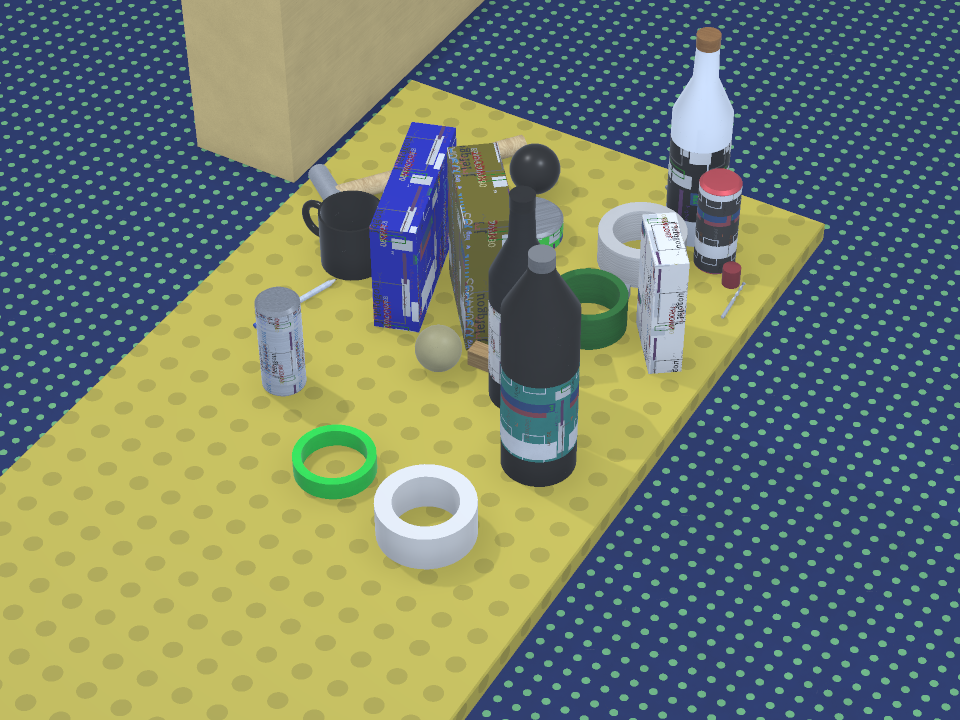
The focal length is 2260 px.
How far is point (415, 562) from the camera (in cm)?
247.6
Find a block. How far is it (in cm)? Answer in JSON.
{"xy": [478, 356], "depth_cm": 270.4}
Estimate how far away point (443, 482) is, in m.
2.52
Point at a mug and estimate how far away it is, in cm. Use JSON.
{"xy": [344, 232], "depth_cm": 278.6}
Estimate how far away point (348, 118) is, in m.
4.08
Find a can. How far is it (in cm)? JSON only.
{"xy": [280, 341], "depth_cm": 262.0}
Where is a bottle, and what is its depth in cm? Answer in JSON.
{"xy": [699, 130], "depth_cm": 275.9}
